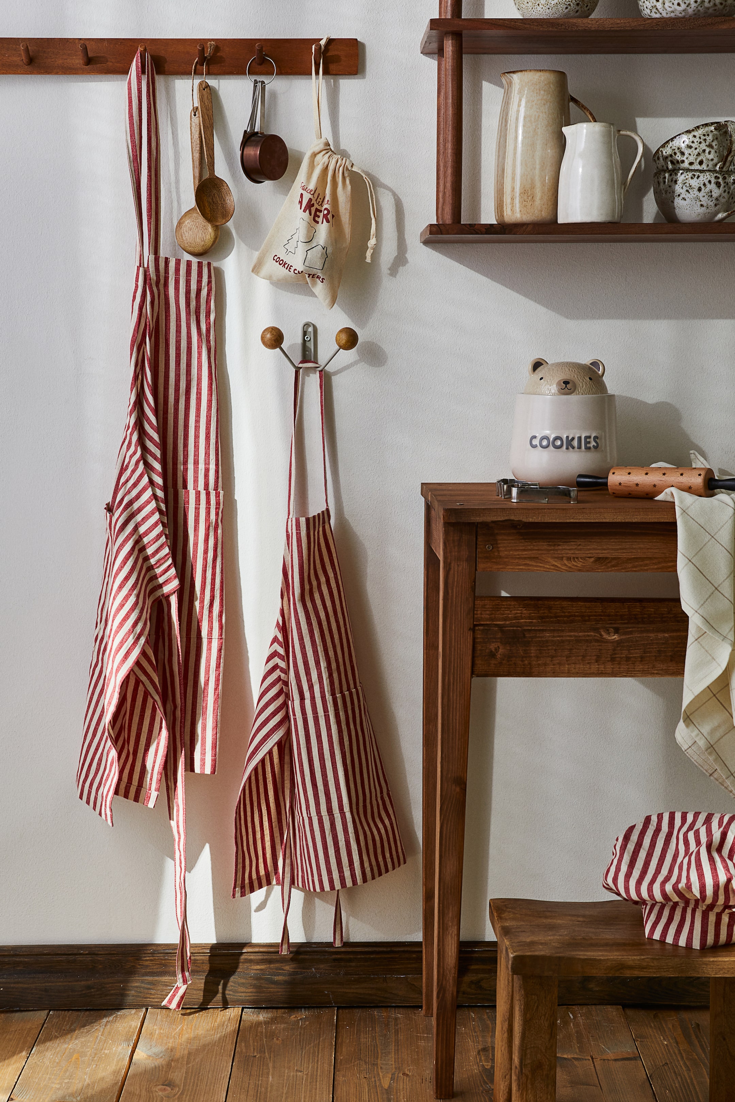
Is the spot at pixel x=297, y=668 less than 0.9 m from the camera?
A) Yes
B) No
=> B)
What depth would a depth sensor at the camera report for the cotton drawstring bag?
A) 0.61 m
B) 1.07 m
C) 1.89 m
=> C)
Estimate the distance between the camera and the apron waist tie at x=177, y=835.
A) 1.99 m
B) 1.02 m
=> A)
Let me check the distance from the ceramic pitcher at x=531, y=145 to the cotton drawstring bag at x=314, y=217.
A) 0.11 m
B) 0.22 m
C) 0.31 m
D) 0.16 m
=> C)
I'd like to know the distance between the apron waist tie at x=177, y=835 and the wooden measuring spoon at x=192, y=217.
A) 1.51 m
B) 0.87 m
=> B)
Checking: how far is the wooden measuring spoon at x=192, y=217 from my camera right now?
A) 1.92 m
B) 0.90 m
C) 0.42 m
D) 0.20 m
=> A)
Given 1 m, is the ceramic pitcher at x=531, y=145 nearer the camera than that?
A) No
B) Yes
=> A)
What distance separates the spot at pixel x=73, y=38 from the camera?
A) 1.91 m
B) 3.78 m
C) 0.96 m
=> A)
